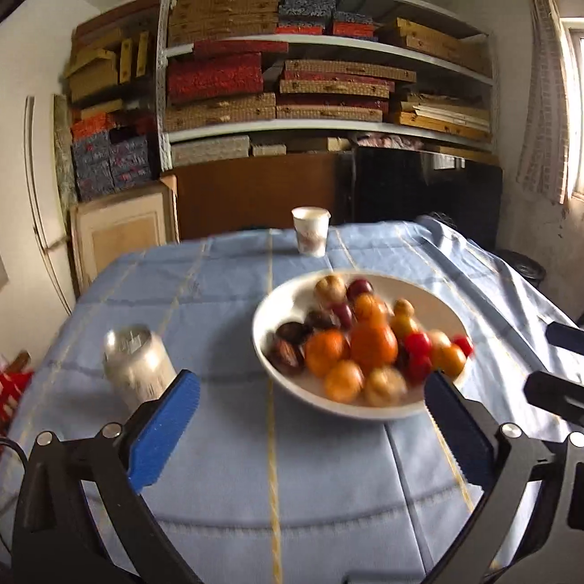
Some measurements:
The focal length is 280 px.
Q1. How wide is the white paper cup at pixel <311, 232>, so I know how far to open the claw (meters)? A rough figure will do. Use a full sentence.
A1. To fit around the white paper cup at pixel <311, 232>, the fingers should spread 0.06 m.

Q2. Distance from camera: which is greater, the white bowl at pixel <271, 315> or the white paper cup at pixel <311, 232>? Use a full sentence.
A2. Looking at the white bowl at pixel <271, 315> and the white paper cup at pixel <311, 232>, the one further back is the white paper cup.

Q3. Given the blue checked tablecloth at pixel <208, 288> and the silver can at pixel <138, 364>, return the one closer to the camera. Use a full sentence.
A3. Comparing how far the blue checked tablecloth at pixel <208, 288> and the silver can at pixel <138, 364> are from the camera, the nearer is the silver can.

